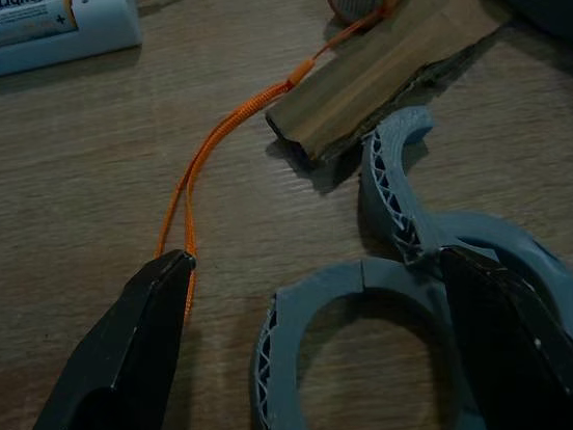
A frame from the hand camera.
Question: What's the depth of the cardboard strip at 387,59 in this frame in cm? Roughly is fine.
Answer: Roughly 17 cm.

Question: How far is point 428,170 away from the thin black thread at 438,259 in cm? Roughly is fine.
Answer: I can't answer that: there isn't a thin black thread in the photo.

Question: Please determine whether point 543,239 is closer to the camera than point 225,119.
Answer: Yes

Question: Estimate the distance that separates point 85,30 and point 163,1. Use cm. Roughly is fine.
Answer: Roughly 5 cm.

